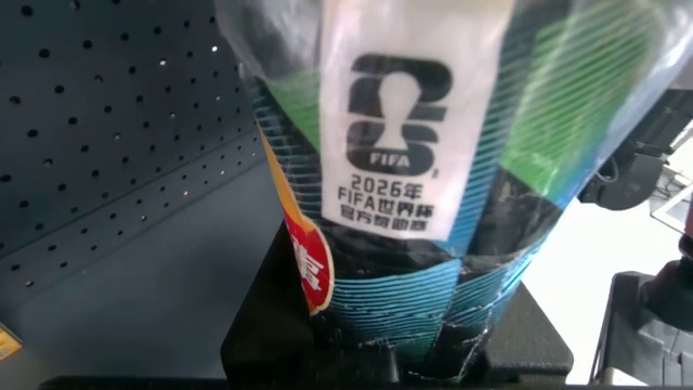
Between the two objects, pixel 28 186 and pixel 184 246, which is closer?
pixel 28 186

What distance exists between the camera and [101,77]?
0.25m

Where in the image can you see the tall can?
[401, 163]

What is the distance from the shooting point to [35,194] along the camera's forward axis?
25.0cm

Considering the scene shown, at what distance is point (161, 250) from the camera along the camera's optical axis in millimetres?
345

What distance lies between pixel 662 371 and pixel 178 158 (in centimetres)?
62.5

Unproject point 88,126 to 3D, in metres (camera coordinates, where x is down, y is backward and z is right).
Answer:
(-0.050, -0.257, -0.190)

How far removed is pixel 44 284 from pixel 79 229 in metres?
0.05

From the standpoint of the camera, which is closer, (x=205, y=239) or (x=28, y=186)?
(x=28, y=186)

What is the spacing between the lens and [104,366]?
26.3cm

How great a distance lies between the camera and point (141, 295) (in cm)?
30.8

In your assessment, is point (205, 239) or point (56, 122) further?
point (205, 239)

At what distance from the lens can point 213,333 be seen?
0.30m

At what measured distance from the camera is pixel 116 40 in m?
0.24

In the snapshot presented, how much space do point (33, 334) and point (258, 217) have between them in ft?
0.69

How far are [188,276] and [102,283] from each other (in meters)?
0.07

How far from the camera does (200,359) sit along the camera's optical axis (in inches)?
11.11

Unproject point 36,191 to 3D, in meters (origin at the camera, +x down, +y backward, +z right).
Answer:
(-0.003, -0.249, -0.221)
